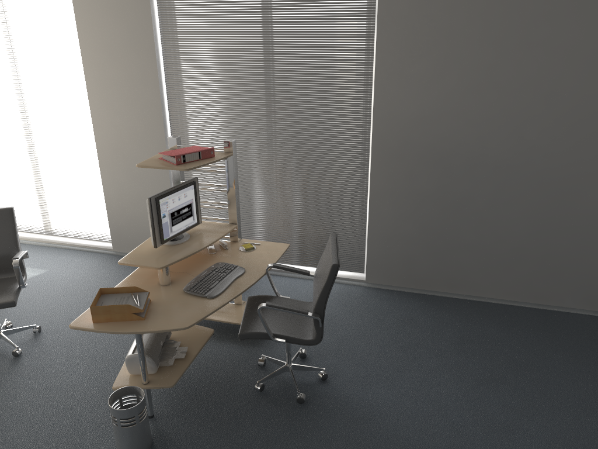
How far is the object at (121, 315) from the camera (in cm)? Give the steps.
Endpoints: (92, 319), (150, 303)
Physical span ≈ 37.7 cm
Span in the image = √((150 − 92)² + (319 − 303)²) = 60 px
Focal length ≈ 520 px
Depth = focal length × physical span ÷ span in the image = 520 × 37.7 ÷ 60 = 326.7 cm
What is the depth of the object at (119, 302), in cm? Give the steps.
Endpoints: (92, 302), (147, 299)
Physical span ≈ 34.2 cm
Span in the image = √((147 − 92)² + (302 − 299)²) = 55 px
Depth = focal length × physical span ÷ span in the image = 520 × 34.2 ÷ 55 = 323.3 cm
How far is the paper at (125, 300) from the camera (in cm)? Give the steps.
Endpoints: (98, 300), (146, 300)
Physical span ≈ 30.0 cm
Span in the image = 146 − 98 = 48 px
Depth = focal length × physical span ÷ span in the image = 520 × 30.0 ÷ 48 = 325.0 cm
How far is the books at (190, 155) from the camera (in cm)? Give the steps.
Endpoints: (161, 158), (214, 149)
Physical span ≈ 39.3 cm
Span in the image = √((214 − 161)² + (158 − 149)²) = 54 px
Depth = focal length × physical span ÷ span in the image = 520 × 39.3 ÷ 54 = 378.4 cm
